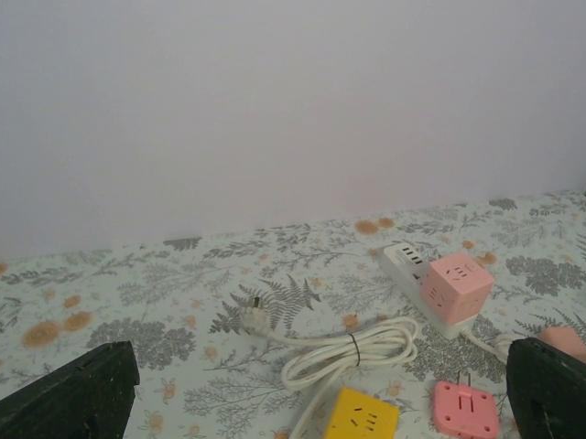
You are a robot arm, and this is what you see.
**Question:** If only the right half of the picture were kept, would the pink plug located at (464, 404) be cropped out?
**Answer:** no

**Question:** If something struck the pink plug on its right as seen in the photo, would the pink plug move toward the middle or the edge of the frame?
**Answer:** the middle

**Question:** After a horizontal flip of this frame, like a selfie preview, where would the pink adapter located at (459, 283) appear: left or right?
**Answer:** left

